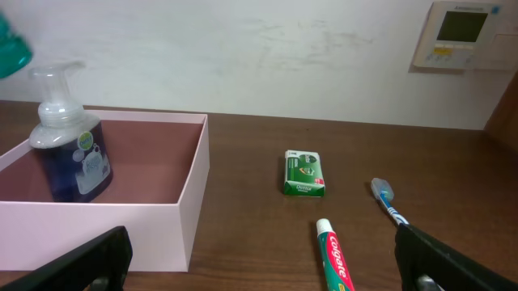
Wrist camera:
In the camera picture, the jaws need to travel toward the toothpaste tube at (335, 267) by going down.
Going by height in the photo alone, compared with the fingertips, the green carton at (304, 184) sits higher.
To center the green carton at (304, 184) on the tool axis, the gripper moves 6.5 cm to the right and 13.1 cm down.
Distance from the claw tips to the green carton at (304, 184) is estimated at 27.9 cm.
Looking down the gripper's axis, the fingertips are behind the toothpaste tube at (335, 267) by 11.3 cm.
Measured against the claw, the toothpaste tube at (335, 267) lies right.
